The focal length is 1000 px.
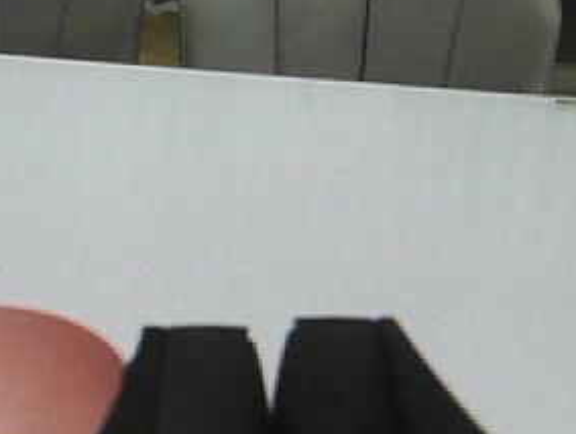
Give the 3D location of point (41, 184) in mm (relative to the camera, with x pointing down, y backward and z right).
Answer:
(-22, -667, -165)

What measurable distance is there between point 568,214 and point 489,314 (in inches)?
6.11

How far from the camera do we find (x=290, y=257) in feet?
1.96

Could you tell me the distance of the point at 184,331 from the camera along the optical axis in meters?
0.11

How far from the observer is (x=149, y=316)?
525 millimetres

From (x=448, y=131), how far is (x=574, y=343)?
308mm

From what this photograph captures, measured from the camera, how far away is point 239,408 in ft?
0.33

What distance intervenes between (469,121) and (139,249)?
357 mm

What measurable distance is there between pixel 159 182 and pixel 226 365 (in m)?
0.58

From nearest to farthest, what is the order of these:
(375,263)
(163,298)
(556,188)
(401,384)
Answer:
(401,384)
(163,298)
(375,263)
(556,188)

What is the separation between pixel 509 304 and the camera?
56.5cm

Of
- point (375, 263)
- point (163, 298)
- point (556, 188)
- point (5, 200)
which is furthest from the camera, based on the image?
point (556, 188)

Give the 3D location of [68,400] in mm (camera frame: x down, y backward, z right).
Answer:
(73, -407, -88)

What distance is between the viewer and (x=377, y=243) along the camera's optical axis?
0.62m

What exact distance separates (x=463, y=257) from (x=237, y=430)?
0.53 m

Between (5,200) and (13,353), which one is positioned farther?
(5,200)

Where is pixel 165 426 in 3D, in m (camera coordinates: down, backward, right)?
(0.020, -0.097, -0.012)

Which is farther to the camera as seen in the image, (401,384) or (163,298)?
(163,298)

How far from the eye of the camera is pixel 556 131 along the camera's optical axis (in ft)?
2.70

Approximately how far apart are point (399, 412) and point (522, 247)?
545mm

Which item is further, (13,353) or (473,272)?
(473,272)

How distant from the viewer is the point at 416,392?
0.10m

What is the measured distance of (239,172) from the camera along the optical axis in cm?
71.1
